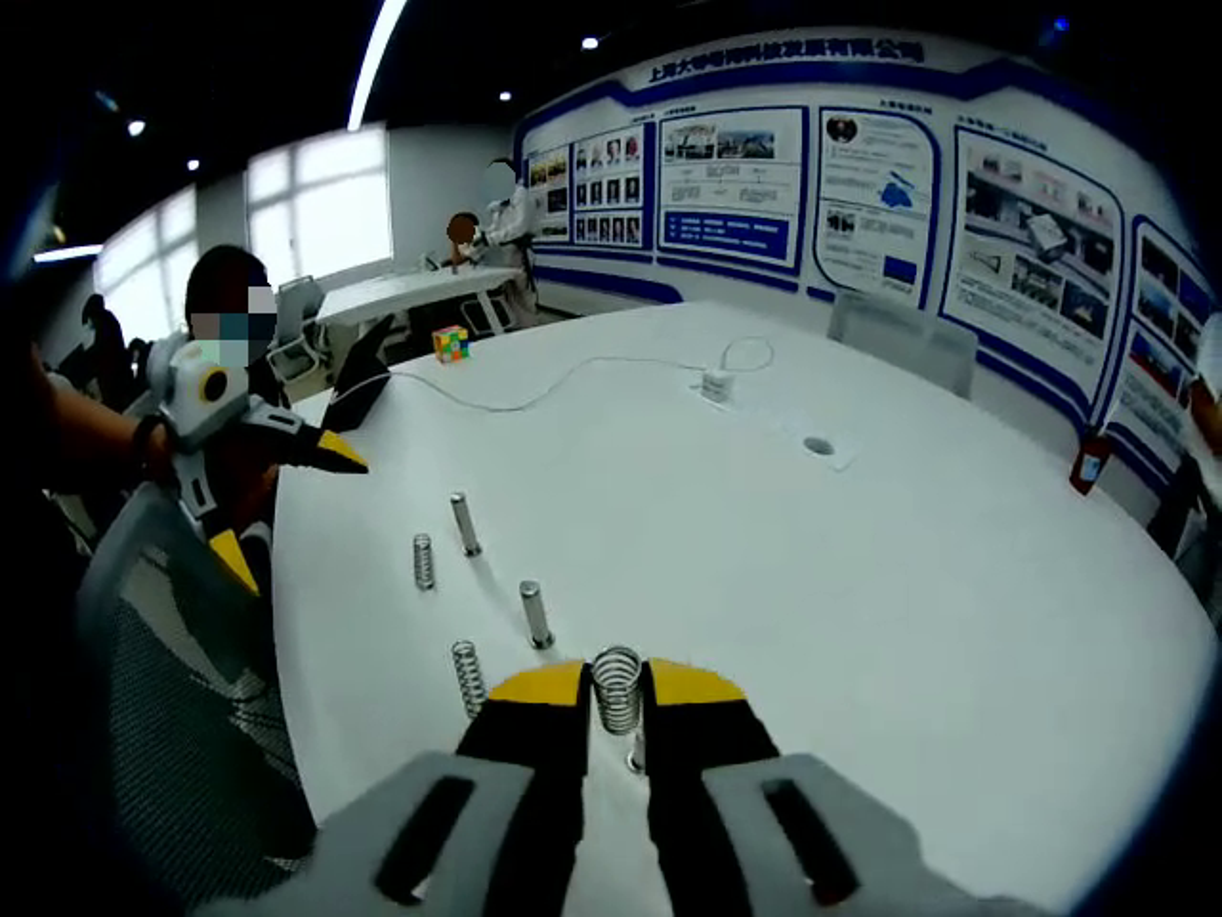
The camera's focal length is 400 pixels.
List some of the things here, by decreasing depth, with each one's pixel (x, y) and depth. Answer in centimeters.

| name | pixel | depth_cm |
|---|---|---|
| grey mesh chair | [298, 348] | 183.7 |
| white desk | [375, 298] | 167.5 |
| grey mesh chair | [942, 352] | 74.1 |
| colorful puzzle cube | [449, 342] | 68.8 |
| white power adapter | [716, 384] | 53.3 |
| metal pin | [470, 543] | 30.4 |
| metal pin | [529, 591] | 21.3 |

